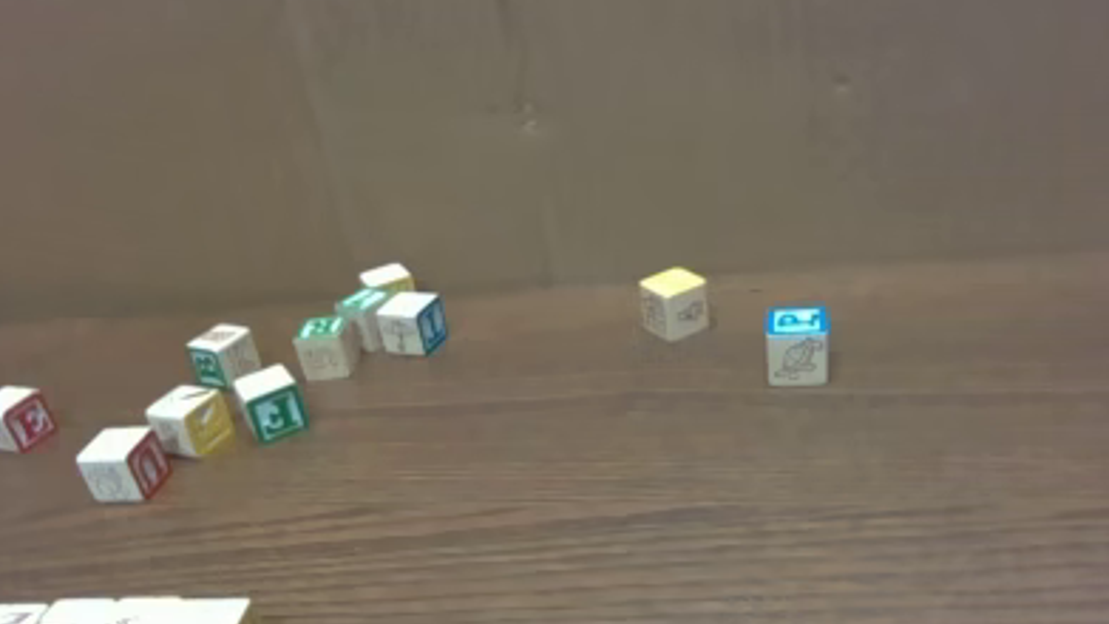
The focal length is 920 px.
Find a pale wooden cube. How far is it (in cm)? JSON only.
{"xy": [123, 463], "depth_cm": 47.4}
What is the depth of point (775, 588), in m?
0.354
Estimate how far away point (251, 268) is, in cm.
70.2
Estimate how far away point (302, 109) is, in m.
0.621
